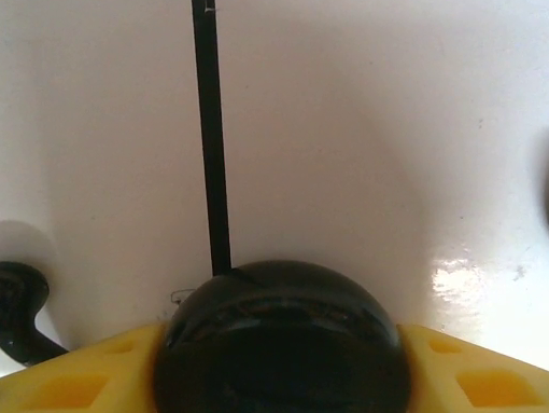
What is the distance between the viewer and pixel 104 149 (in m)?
0.079

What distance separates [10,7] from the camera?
70mm

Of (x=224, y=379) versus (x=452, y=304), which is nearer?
(x=224, y=379)

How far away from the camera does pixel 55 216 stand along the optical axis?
0.083 meters

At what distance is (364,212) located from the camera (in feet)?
0.282

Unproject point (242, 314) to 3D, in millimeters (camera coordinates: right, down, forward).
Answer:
(-5, 18, 72)

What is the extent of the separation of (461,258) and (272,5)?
0.207 ft

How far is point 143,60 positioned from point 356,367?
65mm

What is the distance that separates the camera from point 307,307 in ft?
0.234

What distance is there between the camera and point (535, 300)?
0.095 meters

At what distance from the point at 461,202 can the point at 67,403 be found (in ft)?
0.263

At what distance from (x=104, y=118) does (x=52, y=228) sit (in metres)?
0.025

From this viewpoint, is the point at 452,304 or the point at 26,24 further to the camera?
the point at 452,304

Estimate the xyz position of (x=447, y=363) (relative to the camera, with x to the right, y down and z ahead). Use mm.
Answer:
(29, 27, 73)

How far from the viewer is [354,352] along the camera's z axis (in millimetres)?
72

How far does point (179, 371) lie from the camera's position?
76 millimetres

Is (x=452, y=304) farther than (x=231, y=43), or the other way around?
(x=452, y=304)
